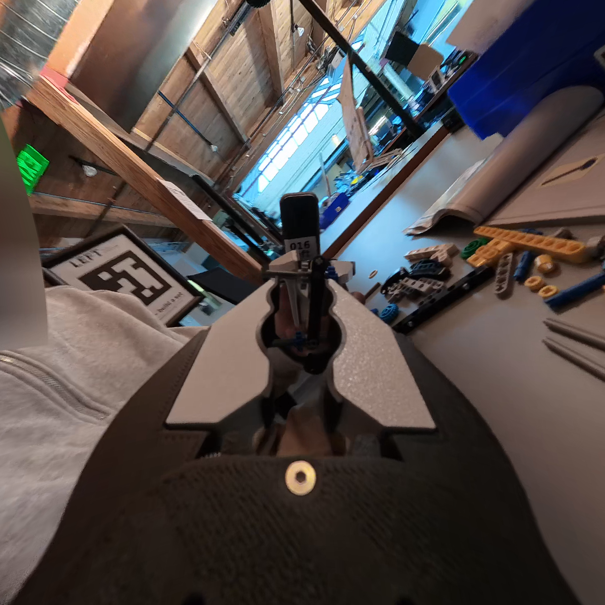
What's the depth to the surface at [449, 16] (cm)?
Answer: 439.8
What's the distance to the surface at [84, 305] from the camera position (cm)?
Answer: 32.6
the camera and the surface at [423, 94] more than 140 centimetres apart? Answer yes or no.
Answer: yes
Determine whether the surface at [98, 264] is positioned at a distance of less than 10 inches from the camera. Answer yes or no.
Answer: no
